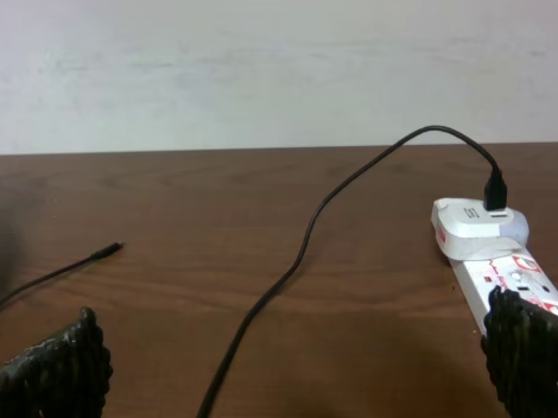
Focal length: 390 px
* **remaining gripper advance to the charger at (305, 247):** 0.266 m
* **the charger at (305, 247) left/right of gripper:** right
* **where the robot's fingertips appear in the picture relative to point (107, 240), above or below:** below
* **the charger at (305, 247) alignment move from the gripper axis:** 0.020 m right, then 0.133 m down
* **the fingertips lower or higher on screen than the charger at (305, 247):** lower
